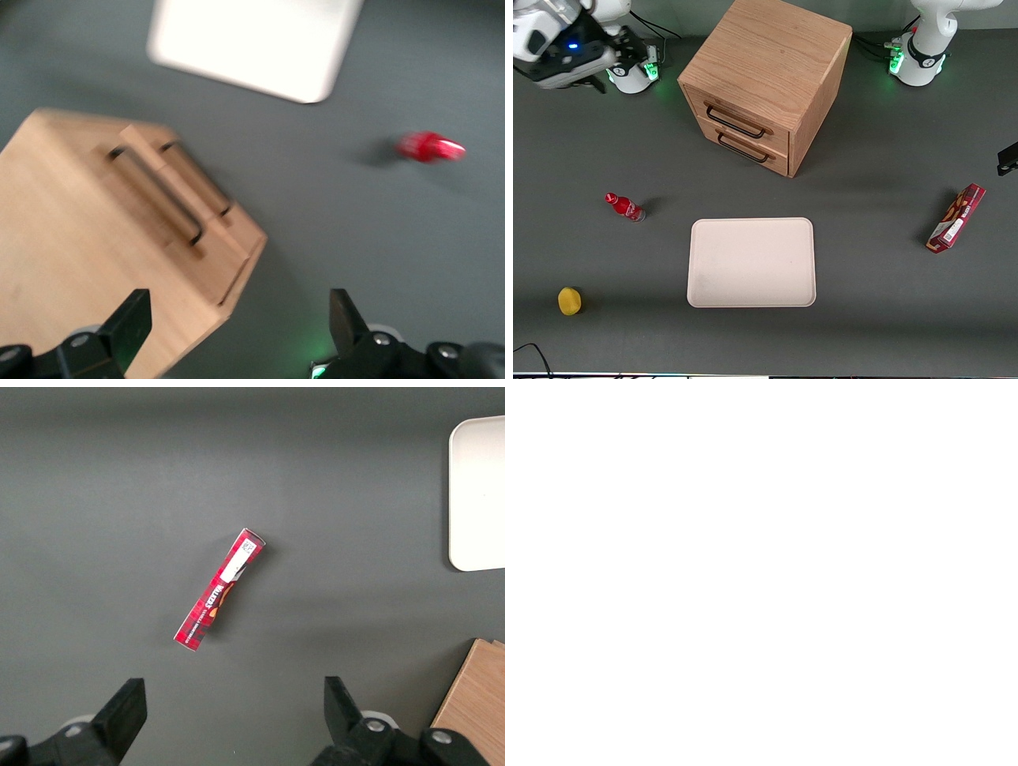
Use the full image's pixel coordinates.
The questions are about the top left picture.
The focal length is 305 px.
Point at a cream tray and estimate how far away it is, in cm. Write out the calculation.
Location: (252, 39)
Opposite edges: (147, 51), (345, 51)
Span in pixels = 345 − 147 = 198 px
True span ≈ 41.3 cm
Distance from the camera = focal length × true span ÷ span in pixels = 305 × 41.3 ÷ 198 = 63.6 cm
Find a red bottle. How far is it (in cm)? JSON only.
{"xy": [429, 149], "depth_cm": 49.5}
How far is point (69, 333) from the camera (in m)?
0.41
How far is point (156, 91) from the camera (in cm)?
66.5
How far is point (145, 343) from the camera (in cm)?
38.8
